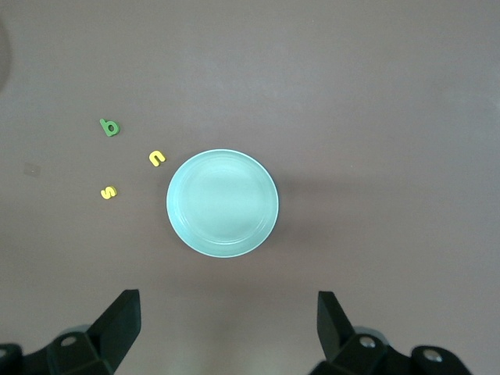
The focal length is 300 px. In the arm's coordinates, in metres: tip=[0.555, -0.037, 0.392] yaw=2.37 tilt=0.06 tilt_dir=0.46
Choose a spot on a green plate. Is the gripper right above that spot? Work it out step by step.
Green plate: at (223, 204)
Spot straight below the gripper: (247, 185)
Gap right in the image ≈ -0.046 m
Gap up in the image ≈ -0.035 m
Image right, in the arm's axes = (cos(yaw), sin(yaw)) = (cos(2.37), sin(2.37)) = (-0.717, 0.697)
Image up, in the arm's axes = (-sin(yaw), cos(yaw)) = (-0.697, -0.717)
Move = gap right × image right + gap up × image up = -0.046 × (-0.717, 0.697) + (-0.035) × (-0.697, -0.717) = (0.057, -0.007) m
Target = tip + move = (0.555, -0.037) + (0.057, -0.007) = (0.612, -0.044) m
Distance to move = √(0.057² + (-0.007)²) = 0.057 m
Lined up (within 0.02 m)? 0.057 ≥ 0.02, so no
